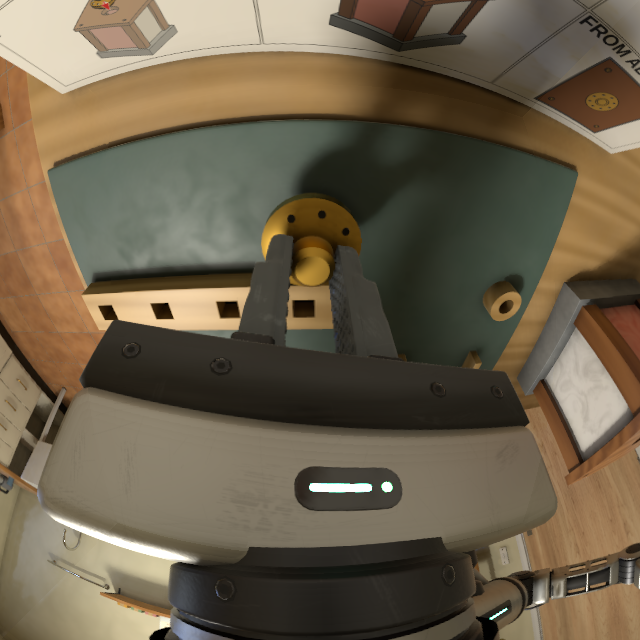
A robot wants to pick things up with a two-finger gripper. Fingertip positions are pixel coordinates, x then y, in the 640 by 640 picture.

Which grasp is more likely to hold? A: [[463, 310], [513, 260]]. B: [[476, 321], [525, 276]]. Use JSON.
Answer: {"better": "B", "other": "slips"}

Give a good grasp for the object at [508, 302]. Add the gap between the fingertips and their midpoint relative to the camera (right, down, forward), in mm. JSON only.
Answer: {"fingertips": [[476, 315], [522, 278]], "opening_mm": 54, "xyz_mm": [157, -20, 229]}

